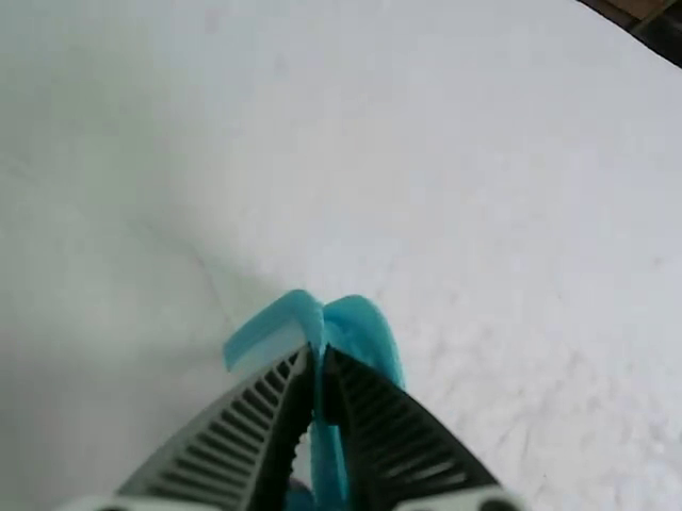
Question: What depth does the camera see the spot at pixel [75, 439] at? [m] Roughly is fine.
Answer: Around 0.28 m.

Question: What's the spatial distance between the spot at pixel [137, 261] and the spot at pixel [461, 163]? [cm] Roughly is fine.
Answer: It comes to 22 cm.

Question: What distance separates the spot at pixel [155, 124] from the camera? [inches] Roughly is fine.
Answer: I'd estimate 12 in.

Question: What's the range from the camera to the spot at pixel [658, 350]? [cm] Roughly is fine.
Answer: It's roughly 33 cm from the lens.

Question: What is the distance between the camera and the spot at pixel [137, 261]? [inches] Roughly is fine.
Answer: About 12 in.

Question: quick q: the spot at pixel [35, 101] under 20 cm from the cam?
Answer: No.

